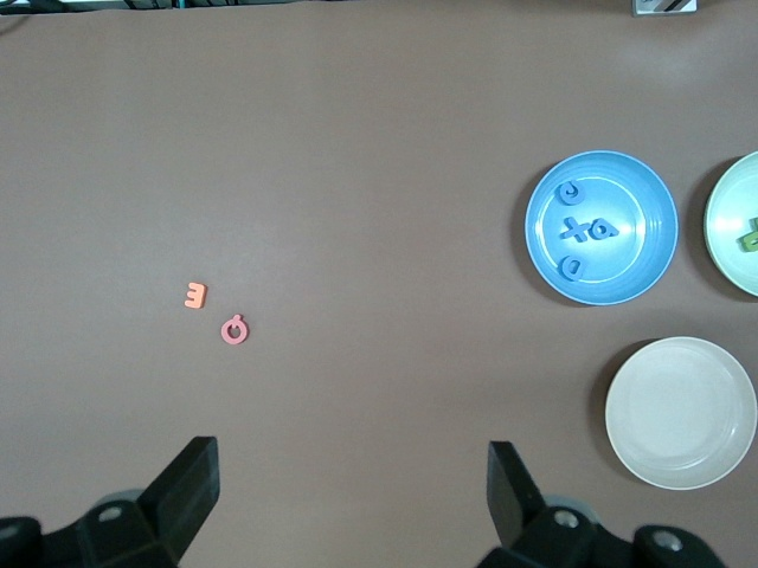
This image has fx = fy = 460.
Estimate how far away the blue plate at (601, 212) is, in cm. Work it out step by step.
Physical span ≈ 19.5 cm
Opposite edges: (547, 281), (655, 173)
Apparent span = √((655 - 547)² + (281 - 173)²) = 153 px
Distance from the camera = focal length · physical span / apparent span = 460 · 19.5 / 153 = 58.6 cm
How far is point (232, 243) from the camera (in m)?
0.60
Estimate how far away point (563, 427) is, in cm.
60.7
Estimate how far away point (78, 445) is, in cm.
59.8
